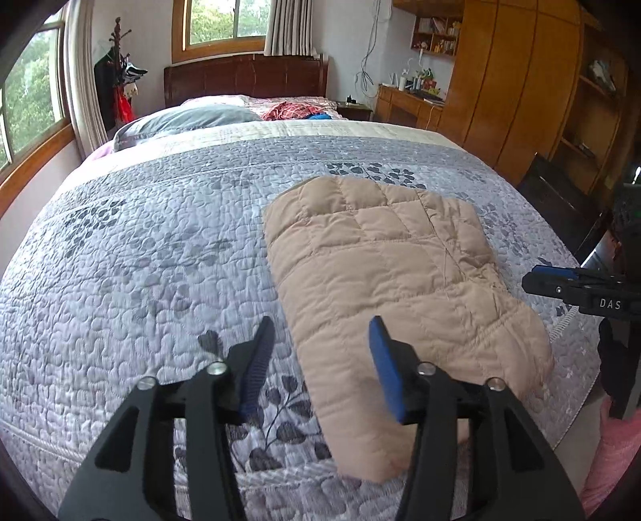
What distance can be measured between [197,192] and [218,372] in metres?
0.39

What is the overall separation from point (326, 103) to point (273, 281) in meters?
2.45

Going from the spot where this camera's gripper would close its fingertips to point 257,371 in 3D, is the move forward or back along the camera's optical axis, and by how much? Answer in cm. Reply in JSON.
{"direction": "back", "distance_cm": 4.5}

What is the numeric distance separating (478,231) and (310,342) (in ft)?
0.74

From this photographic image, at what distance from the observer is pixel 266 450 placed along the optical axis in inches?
6.18

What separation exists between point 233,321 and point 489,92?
2.03 metres

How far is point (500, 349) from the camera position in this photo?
14.8cm

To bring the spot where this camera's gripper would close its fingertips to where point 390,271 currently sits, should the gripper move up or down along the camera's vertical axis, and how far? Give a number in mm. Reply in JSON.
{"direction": "up", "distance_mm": 29}

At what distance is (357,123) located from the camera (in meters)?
0.72

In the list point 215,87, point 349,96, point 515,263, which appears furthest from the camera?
point 349,96

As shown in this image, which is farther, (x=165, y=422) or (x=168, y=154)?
(x=168, y=154)

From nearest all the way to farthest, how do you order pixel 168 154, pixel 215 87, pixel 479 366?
pixel 479 366, pixel 168 154, pixel 215 87

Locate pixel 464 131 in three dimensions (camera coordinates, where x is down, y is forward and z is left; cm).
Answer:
(-104.5, 149.6, -112.1)

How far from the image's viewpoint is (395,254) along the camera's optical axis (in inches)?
8.26

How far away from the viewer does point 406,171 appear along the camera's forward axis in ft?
1.62

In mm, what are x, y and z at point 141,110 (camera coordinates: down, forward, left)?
(-1617, 1679, 1885)

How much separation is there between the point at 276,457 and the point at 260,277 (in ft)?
0.61

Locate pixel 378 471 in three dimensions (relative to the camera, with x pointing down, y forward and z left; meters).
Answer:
(0.128, 0.110, -0.035)

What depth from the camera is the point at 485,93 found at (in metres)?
1.16

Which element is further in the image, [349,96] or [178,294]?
[349,96]

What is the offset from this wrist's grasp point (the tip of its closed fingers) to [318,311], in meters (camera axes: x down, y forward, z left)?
(0.001, 0.059, 0.003)

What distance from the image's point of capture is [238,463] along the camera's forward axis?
14.5 cm

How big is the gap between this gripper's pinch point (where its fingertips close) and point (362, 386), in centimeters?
5.3

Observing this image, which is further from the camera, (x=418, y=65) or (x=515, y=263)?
(x=418, y=65)

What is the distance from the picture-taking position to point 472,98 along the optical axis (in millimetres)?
1296

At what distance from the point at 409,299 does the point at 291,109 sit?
1.68m

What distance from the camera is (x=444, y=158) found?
1.966ft
